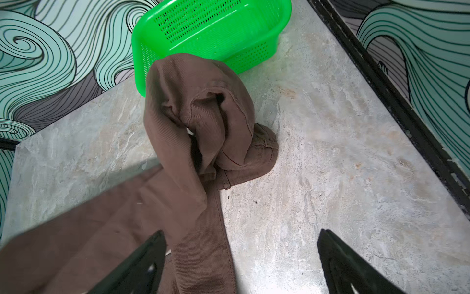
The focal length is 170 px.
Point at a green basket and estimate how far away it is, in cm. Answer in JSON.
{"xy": [227, 31], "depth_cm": 47.1}
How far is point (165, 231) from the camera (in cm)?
34.9
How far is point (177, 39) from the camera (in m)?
0.503
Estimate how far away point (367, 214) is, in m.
0.284
